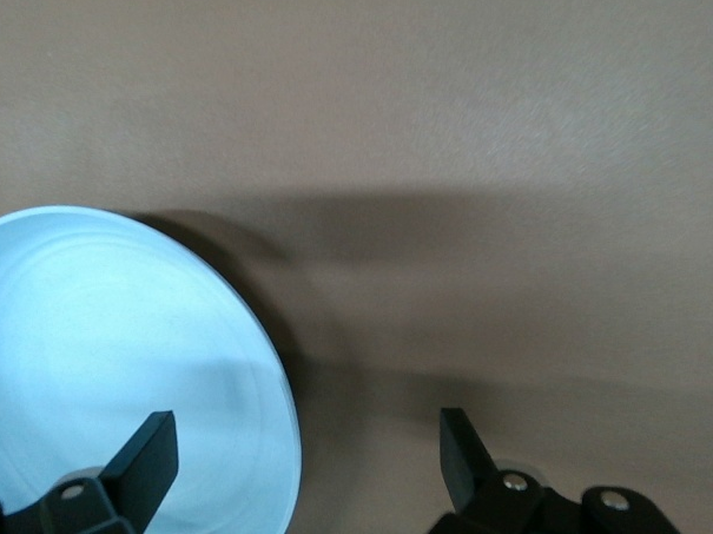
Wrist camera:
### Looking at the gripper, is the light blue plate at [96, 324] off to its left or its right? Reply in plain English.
Left.

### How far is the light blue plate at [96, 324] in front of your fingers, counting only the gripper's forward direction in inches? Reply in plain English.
Roughly 2.4 inches ahead of the tips.

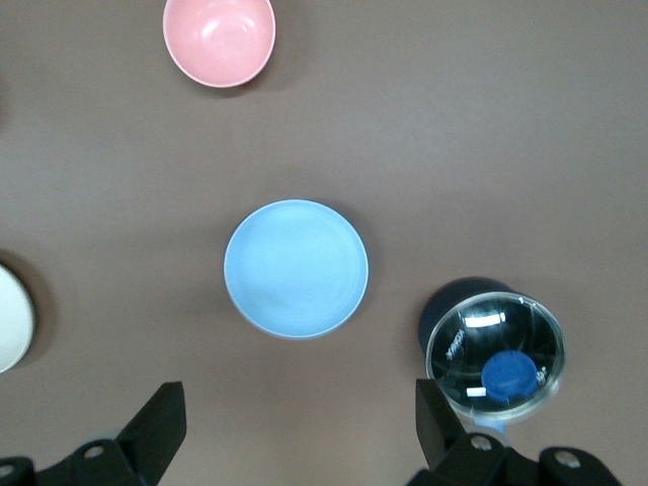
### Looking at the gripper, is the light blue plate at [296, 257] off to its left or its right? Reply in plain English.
Left.

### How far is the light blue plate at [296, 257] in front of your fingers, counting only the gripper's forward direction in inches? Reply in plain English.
Roughly 15.6 inches ahead of the tips.

